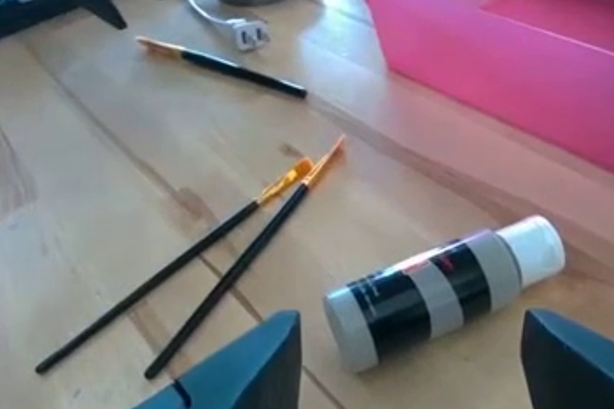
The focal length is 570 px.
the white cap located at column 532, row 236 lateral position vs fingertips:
right 5.6 cm
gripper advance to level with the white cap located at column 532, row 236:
12.6 cm
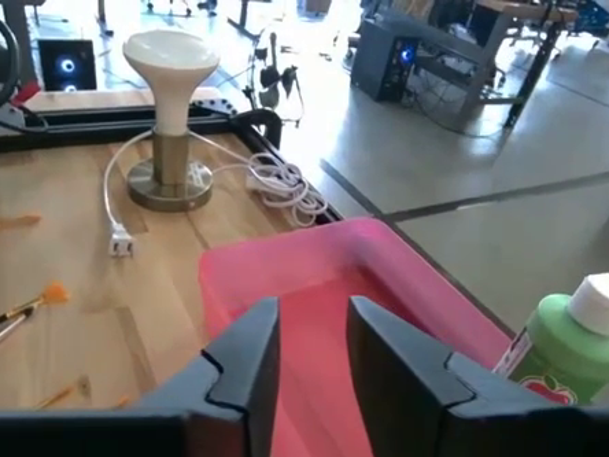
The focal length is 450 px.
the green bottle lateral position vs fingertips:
right 14.2 cm
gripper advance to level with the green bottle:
10.4 cm
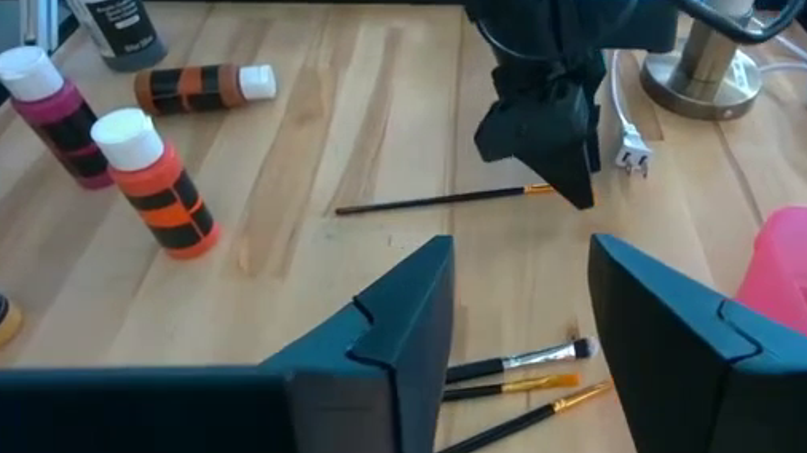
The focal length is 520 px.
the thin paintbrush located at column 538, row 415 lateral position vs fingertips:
right 1.7 cm
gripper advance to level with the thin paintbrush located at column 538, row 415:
10.7 cm
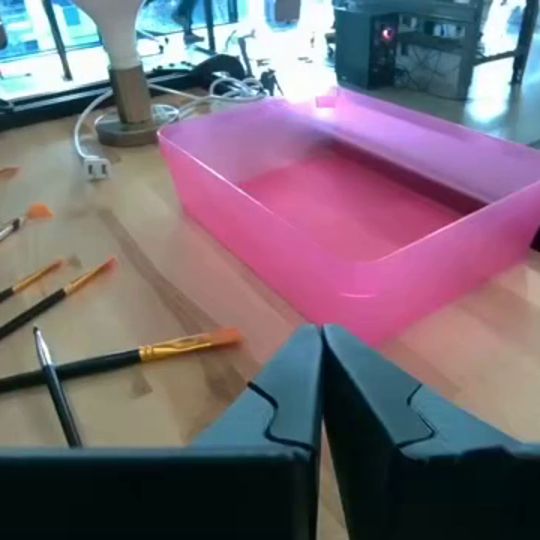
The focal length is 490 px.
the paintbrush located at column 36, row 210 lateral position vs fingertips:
left 23.0 cm
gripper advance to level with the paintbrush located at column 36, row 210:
32.6 cm
